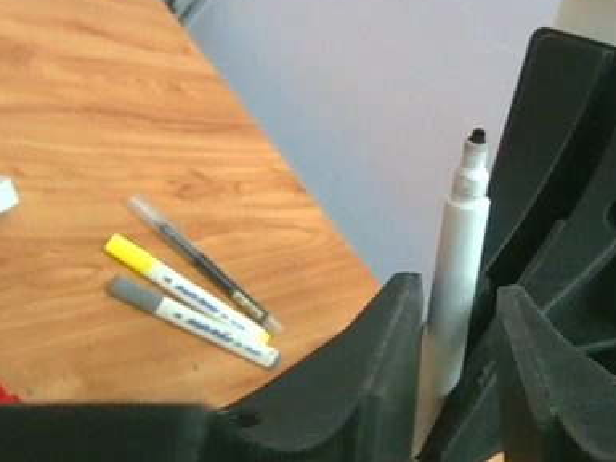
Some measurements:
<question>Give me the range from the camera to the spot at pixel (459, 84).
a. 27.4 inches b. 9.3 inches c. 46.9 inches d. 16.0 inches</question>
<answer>a</answer>
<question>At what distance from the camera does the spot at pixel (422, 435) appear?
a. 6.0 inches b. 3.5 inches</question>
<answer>a</answer>
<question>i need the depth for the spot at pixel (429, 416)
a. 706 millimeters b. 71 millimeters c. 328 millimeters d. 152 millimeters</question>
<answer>d</answer>
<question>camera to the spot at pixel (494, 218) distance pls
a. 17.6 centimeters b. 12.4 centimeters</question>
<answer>a</answer>
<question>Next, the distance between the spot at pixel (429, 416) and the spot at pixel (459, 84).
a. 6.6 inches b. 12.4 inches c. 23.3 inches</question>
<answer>c</answer>
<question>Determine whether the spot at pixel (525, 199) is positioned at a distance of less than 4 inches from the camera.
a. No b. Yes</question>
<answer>a</answer>
